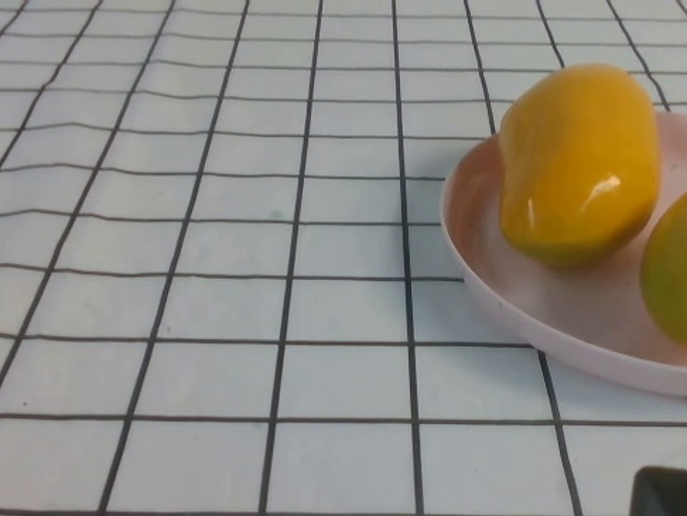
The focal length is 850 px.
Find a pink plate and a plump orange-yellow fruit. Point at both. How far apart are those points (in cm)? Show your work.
Pink plate: at (588, 318), depth ≈ 31.7 cm
Plump orange-yellow fruit: at (578, 140), depth ≈ 30.9 cm
Difference across the image ≈ 6.4 cm
Depth difference = 31.7 − 30.9 = 0.8 cm
Straight-line distance = √(difference across the image² + depth difference²) = √(6.4² + 0.8²) = 6.4 cm
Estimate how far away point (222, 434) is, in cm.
27.8
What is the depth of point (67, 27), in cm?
52.6
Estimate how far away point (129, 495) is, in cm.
25.9
